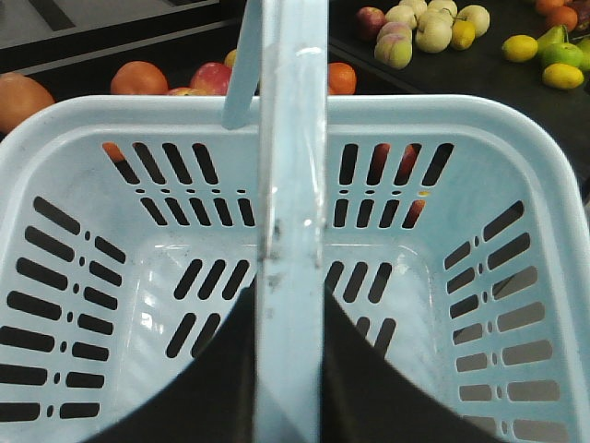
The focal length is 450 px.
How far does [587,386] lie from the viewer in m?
0.176

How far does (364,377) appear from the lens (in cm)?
7.8

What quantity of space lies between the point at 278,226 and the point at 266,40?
0.044 meters

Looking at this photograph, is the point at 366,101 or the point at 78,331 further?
the point at 78,331

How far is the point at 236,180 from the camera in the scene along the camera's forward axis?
289 millimetres

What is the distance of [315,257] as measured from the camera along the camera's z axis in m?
0.090

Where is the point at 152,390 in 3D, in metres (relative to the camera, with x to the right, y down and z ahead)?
(-0.087, 0.126, 0.306)

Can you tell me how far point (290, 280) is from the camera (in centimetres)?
8.8

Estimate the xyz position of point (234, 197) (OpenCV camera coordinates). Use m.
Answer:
(-0.033, -0.003, 0.309)

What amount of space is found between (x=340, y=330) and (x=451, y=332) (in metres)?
0.240

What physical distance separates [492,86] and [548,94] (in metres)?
0.119

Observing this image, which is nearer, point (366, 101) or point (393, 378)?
point (393, 378)

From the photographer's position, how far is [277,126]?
9.5cm

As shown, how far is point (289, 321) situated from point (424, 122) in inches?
6.91

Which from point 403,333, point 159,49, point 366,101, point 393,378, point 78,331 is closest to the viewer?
point 393,378

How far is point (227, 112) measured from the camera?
0.749 ft

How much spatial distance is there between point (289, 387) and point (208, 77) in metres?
0.733

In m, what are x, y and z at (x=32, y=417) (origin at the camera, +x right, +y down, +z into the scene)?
(-0.133, 0.114, 0.243)

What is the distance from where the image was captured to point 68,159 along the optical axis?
25.0 cm

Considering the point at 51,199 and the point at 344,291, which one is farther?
the point at 344,291

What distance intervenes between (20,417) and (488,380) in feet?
0.803

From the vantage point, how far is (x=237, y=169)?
27.6 centimetres

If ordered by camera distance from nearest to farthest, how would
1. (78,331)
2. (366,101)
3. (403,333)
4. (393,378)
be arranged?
(393,378)
(366,101)
(78,331)
(403,333)
